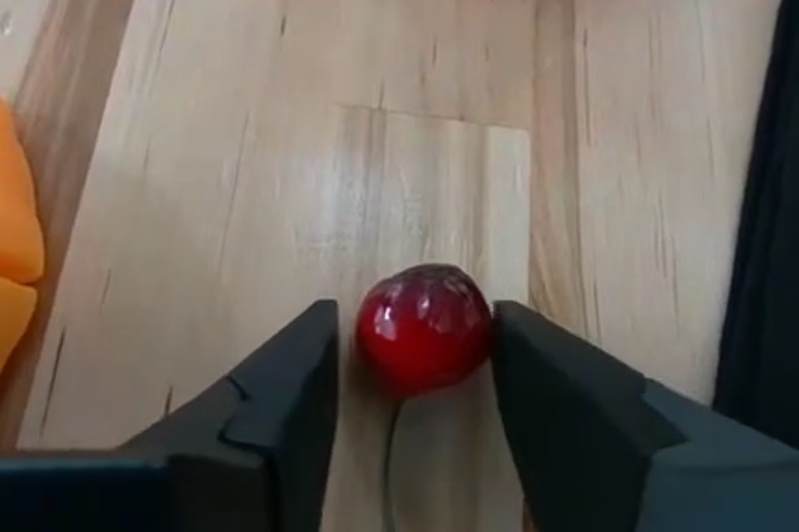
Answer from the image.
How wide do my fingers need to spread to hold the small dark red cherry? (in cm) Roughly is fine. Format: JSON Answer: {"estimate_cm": 2}
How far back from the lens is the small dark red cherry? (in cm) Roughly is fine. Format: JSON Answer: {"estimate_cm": 10}
